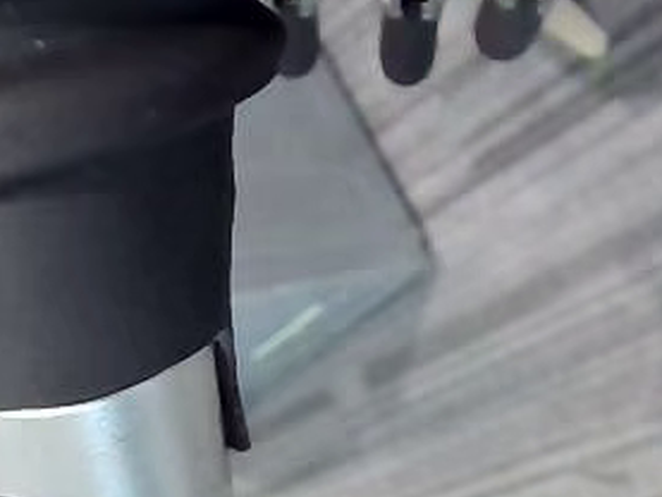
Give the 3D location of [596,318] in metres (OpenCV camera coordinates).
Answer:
(0.216, 0.058, 0.588)

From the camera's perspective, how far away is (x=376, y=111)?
0.685 metres

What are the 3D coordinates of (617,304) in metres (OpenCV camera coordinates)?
(0.230, 0.045, 0.579)

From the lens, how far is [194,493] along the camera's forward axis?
0.078m

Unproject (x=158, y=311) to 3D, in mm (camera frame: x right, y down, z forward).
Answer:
(-14, 5, 60)

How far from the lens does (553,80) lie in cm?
60.0

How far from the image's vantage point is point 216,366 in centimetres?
7.4

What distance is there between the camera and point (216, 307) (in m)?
0.071

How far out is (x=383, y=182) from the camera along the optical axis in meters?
0.686

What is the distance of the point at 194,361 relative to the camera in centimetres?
6.8

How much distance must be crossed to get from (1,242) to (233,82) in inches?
0.82

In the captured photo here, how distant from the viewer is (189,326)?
6.4 centimetres

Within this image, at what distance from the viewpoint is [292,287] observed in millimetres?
549
